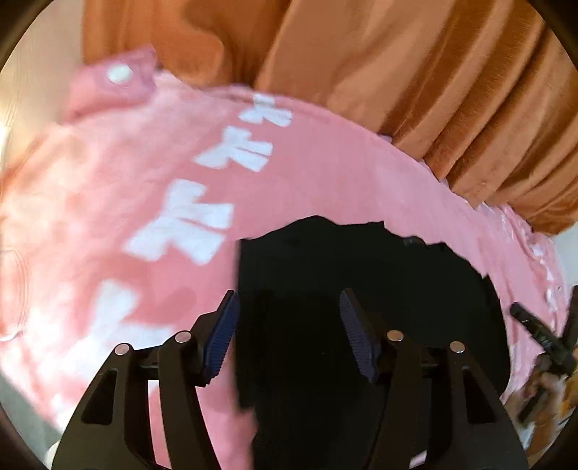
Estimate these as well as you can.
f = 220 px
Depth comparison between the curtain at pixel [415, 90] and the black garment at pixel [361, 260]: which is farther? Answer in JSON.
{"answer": "curtain"}
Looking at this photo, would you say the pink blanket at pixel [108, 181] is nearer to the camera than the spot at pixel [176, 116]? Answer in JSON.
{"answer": true}
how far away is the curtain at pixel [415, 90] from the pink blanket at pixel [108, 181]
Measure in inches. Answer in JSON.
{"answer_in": 21.8}
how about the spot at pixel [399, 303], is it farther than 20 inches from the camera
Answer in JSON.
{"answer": false}
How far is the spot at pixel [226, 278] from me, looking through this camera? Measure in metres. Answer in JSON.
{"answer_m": 0.195}
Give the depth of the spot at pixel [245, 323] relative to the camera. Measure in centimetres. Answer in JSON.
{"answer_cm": 17.7}
